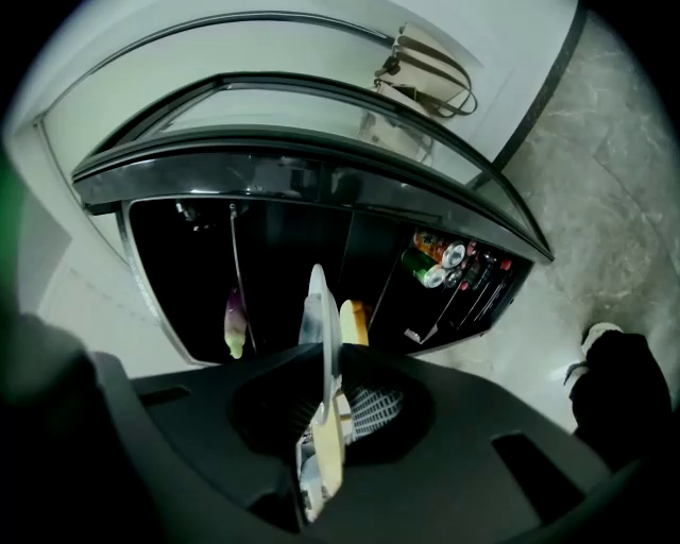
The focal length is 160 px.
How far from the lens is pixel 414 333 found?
1.347 feet

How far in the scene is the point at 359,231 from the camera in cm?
41.1

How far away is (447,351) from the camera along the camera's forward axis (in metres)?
0.719

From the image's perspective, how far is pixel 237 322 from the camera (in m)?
0.217

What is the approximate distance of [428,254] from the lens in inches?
13.10

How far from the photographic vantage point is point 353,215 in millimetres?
389

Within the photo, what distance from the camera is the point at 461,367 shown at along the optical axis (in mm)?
619

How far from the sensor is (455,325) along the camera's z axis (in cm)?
46.9

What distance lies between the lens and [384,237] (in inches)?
17.08
